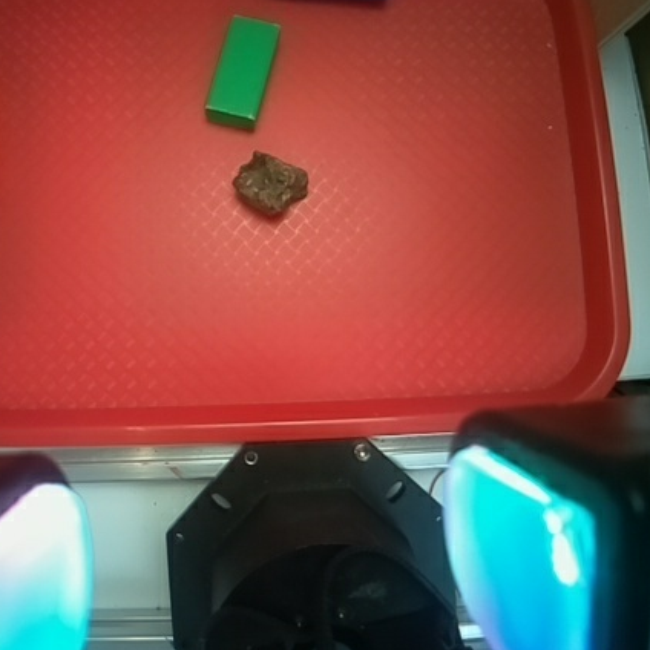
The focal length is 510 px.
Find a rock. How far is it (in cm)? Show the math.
Pixel: (273, 183)
Endpoints: (239, 167), (299, 202)
Span in the image = sqrt((299 - 239)^2 + (202 - 167)^2) = 69 px
Physical span: about 3.6 cm
Depth = focal length * physical span / span in the image = 510 * 3.6 / 69 = 26.6 cm
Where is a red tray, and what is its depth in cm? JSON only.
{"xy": [449, 330], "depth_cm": 26.6}
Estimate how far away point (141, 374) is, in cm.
26.1
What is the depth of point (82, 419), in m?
0.252
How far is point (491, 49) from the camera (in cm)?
27.6
